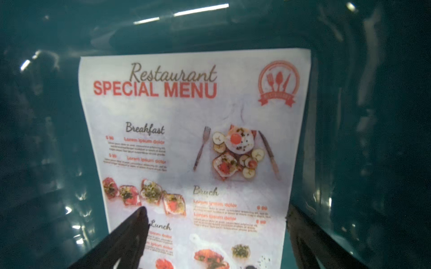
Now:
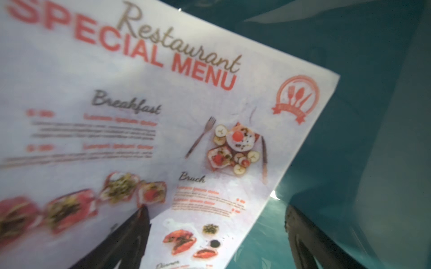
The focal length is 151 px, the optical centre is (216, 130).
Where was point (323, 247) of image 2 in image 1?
on the gripper
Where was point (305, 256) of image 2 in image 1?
on the gripper
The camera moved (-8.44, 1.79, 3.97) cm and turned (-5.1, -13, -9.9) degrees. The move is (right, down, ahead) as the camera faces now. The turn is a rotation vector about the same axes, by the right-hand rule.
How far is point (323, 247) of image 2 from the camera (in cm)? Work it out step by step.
Same point in image 1: it moves with the camera, so can't triangulate
Estimated depth ≈ 6.4 cm
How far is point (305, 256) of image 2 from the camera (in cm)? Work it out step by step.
Same point in image 1: it moves with the camera, so can't triangulate
Estimated depth ≈ 7.9 cm
